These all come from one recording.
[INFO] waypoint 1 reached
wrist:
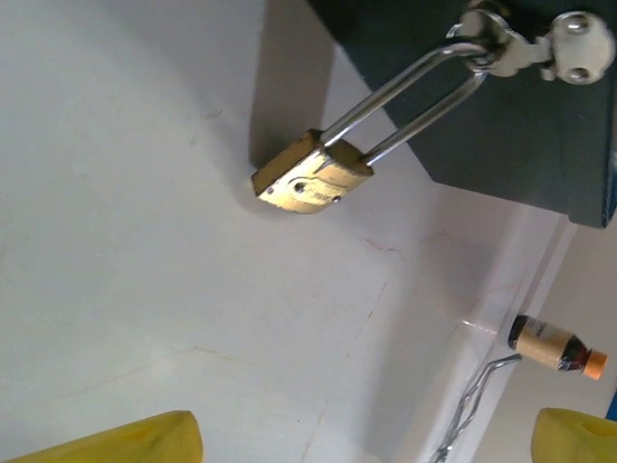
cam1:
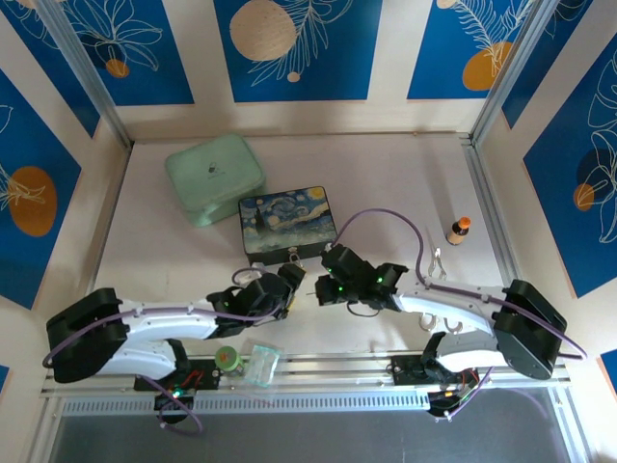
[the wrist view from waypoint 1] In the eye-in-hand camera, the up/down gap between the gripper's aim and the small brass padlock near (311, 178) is 4.0 cm up.
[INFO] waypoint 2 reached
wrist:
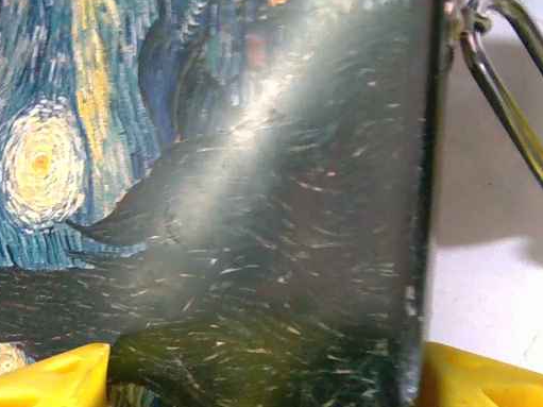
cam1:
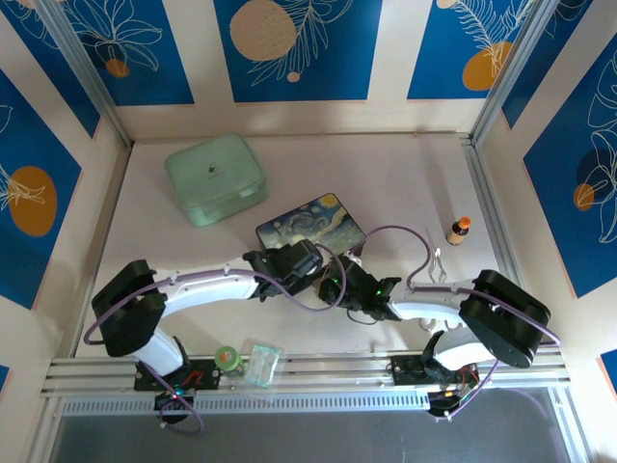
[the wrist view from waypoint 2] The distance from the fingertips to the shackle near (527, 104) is 11.4 cm.
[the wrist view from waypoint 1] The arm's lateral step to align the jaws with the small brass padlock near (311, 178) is 1.6 cm to the left.
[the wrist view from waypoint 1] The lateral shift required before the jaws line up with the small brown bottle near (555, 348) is 21.2 cm to the right.
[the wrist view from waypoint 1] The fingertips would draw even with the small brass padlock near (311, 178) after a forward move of 5.6 cm.
